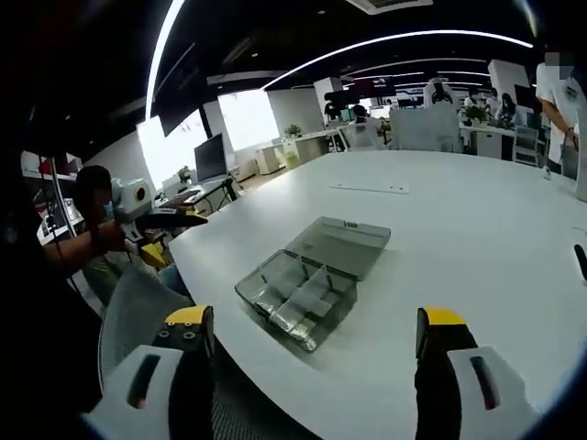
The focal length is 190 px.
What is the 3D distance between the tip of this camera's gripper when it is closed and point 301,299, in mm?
134

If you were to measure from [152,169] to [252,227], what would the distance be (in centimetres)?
400.3

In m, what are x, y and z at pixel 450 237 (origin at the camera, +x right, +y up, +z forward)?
(0.285, -0.030, 0.309)

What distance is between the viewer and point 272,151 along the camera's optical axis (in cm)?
474.4

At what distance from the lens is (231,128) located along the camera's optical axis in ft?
14.01

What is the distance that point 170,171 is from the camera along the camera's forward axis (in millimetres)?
3210

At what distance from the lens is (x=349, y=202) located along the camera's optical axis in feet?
1.84

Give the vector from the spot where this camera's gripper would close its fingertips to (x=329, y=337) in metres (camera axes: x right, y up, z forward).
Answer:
(0.017, -0.097, 0.095)

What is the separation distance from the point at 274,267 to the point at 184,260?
37.0cm

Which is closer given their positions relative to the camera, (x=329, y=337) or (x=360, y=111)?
(x=329, y=337)

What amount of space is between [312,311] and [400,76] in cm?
650.3

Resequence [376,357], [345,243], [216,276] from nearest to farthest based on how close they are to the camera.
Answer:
1. [376,357]
2. [345,243]
3. [216,276]

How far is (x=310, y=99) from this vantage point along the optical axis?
19.172 ft

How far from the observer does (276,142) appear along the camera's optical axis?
5005 mm

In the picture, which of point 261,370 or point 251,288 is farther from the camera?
point 251,288

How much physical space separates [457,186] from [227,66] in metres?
4.79

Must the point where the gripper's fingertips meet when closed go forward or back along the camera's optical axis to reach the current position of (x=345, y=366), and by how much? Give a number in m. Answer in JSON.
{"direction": "forward", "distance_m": 0.053}

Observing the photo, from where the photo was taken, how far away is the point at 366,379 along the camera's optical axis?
159 mm

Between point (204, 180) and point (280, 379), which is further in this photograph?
point (204, 180)

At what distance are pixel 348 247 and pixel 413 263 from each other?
119 millimetres

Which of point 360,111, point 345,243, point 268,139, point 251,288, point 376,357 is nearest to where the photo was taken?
point 376,357

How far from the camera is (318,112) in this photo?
618.2 centimetres

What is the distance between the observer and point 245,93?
167.50 inches

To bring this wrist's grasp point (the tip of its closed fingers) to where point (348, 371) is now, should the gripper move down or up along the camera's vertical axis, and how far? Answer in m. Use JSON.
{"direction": "down", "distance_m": 0.119}

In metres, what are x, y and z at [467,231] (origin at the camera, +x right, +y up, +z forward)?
(0.334, -0.018, 0.305)

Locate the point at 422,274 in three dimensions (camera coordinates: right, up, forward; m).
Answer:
(0.184, -0.083, 0.266)

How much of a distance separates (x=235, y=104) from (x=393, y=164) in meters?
5.00
